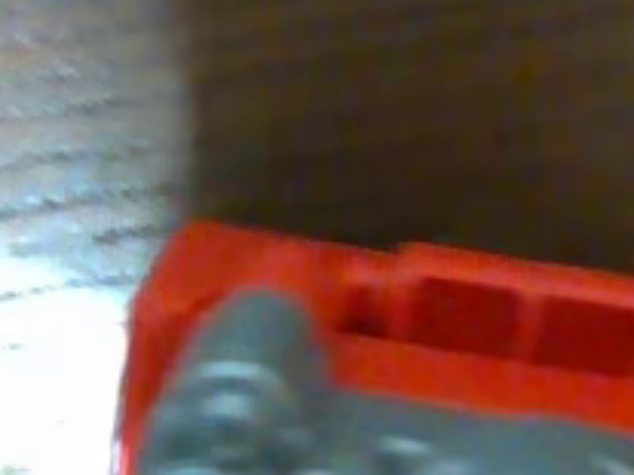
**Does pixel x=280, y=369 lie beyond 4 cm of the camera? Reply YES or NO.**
YES

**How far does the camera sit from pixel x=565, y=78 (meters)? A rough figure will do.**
about 0.11 m

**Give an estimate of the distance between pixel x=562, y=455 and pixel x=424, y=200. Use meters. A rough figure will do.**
about 0.05 m

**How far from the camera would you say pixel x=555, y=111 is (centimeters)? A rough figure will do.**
about 11 cm

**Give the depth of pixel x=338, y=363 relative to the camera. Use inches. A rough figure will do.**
about 3 in

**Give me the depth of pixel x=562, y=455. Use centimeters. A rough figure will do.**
about 7 cm

